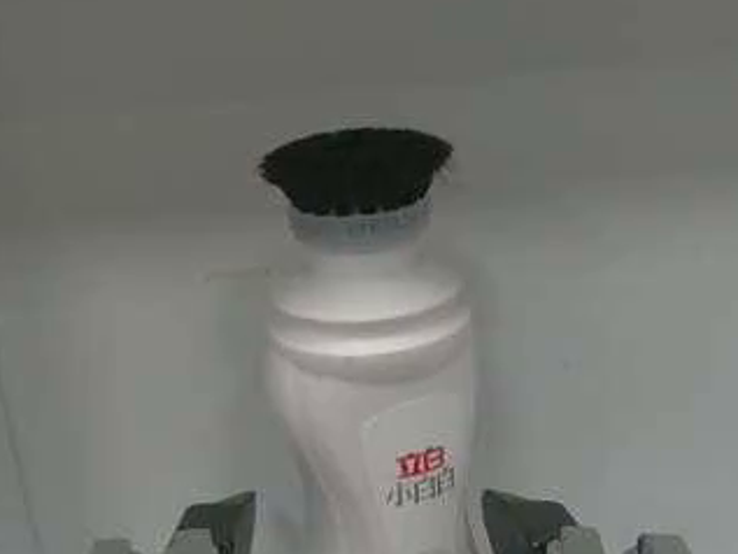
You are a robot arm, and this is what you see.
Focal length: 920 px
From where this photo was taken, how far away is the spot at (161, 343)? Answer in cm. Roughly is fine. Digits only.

24

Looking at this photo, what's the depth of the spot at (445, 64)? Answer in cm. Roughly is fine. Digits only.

22

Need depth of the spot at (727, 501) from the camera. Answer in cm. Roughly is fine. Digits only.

25

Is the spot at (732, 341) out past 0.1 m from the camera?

Yes.

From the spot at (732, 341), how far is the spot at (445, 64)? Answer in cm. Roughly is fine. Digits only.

10

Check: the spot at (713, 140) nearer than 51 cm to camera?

Yes.

